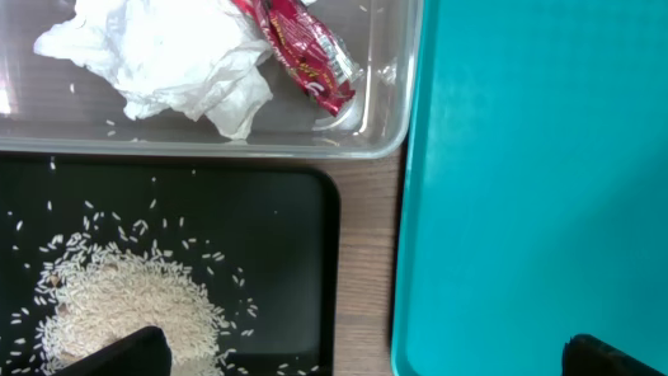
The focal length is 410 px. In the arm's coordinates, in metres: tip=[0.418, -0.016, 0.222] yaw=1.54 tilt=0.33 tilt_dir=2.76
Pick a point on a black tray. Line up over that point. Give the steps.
Black tray: pixel (263, 210)
Going straight down, the gripper lands at: (332, 206)
Gap right in the picture ≈ -0.052 m
Gap up in the picture ≈ -0.002 m
Picture right, in the arm's axes = (cos(yaw), sin(yaw)) = (cos(1.54), sin(1.54)) = (0.031, 1.000)
Picture up, in the arm's axes = (-sin(yaw), cos(yaw)) = (-1.000, 0.031)
Move = gap right × picture right + gap up × picture up = -0.052 × (0.031, 1.000) + (-0.002) × (-1.000, 0.031) = (0.000, -0.052) m
Goal = tip + move = (0.418, -0.016) + (0.000, -0.052) = (0.418, -0.068) m
Distance to move = √(0.000² + (-0.052)²) = 0.052 m
Lined up already (within 0.02 m)? 0.052 ≥ 0.02, so no
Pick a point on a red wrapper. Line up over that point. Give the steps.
Red wrapper: pixel (311, 55)
Going straight down, the gripper lands at: (332, 206)
Gap right in the picture ≈ -0.014 m
Gap up in the picture ≈ 0.105 m
Picture right, in the arm's axes = (cos(yaw), sin(yaw)) = (cos(1.54), sin(1.54)) = (0.031, 1.000)
Picture up, in the arm's axes = (-sin(yaw), cos(yaw)) = (-1.000, 0.031)
Move = gap right × picture right + gap up × picture up = -0.014 × (0.031, 1.000) + 0.105 × (-1.000, 0.031) = (-0.105, -0.011) m
Goal = tip + move = (0.418, -0.016) + (-0.105, -0.011) = (0.313, -0.027) m
Distance to move = √((-0.105)² + (-0.011)²) = 0.106 m
Lined up already (within 0.02 m)? 0.106 ≥ 0.02, so no
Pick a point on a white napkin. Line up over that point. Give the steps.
White napkin: pixel (159, 33)
Going straight down, the gripper lands at: (332, 206)
Gap right in the picture ≈ -0.102 m
Gap up in the picture ≈ 0.111 m
Picture right, in the arm's axes = (cos(yaw), sin(yaw)) = (cos(1.54), sin(1.54)) = (0.031, 1.000)
Picture up, in the arm's axes = (-sin(yaw), cos(yaw)) = (-1.000, 0.031)
Move = gap right × picture right + gap up × picture up = -0.102 × (0.031, 1.000) + 0.111 × (-1.000, 0.031) = (-0.114, -0.099) m
Goal = tip + move = (0.418, -0.016) + (-0.114, -0.099) = (0.304, -0.115) m
Distance to move = √((-0.114)² + (-0.099)²) = 0.151 m
Lined up already (within 0.02 m)? 0.151 ≥ 0.02, so no
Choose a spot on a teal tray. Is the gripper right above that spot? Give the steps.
Teal tray: pixel (591, 137)
Going straight down, the gripper lands at: (332, 206)
Gap right in the picture ≈ 0.206 m
Gap up in the picture ≈ 0.054 m
Picture right, in the arm's axes = (cos(yaw), sin(yaw)) = (cos(1.54), sin(1.54)) = (0.031, 1.000)
Picture up, in the arm's axes = (-sin(yaw), cos(yaw)) = (-1.000, 0.031)
Move = gap right × picture right + gap up × picture up = 0.206 × (0.031, 1.000) + 0.054 × (-1.000, 0.031) = (-0.048, 0.208) m
Goal = tip + move = (0.418, -0.016) + (-0.048, 0.208) = (0.370, 0.192) m
Distance to move = √((-0.048)² + 0.208²) = 0.213 m
Lined up (within 0.02 m)? 0.213 ≥ 0.02, so no
